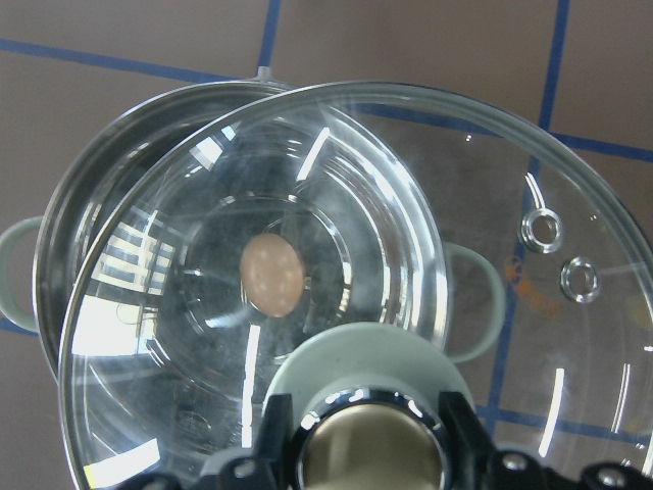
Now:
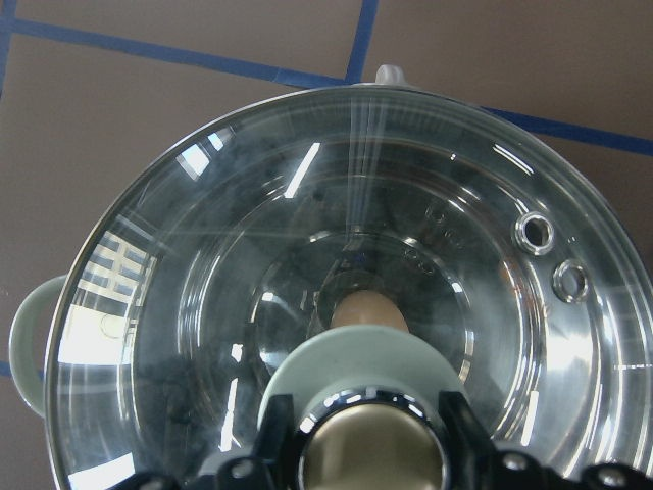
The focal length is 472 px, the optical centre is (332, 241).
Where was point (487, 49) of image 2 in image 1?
[364, 55]
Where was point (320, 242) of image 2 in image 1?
[231, 204]
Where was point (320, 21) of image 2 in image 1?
[235, 36]
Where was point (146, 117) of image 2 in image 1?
[98, 114]
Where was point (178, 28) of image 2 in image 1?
[122, 43]
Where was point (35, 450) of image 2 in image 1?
[11, 386]
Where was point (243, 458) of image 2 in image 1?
on the gripper
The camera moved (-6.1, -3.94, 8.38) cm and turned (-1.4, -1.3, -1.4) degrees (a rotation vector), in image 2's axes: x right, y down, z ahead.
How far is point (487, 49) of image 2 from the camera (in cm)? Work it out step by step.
In image 1: (364, 55)
Lens distortion: small
Without the rotation = (364, 55) rotated by (1.4, 1.3, 1.4) degrees = (380, 42)
Disparity in x = 380 - 487 = -107 px
Pixels from centre = 380 - 332 = 48 px
Depth = (focal length · move right - pixels from centre · move ahead) / disparity = (472 · (-6.1) - 48 · 8.38) / (-107) = (-2879.2 - 402.24) / (-107) = -3281.44 / (-107) = 30.7 cm
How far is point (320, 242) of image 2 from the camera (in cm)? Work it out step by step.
In image 1: (231, 204)
Lens distortion: small
Without the rotation = (231, 204) rotated by (1.4, 1.3, 1.4) degrees = (243, 190)
Disparity in x = 243 - 320 = -77 px
Pixels from centre = 243 - 332 = -89 px
Depth = (focal length · move right - pixels from centre · move ahead) / disparity = (472 · (-6.1) - (-89) · 8.38) / (-77) = (-2879.2 - (-745.82)) / (-77) = -2133.38 / (-77) = 27.7 cm
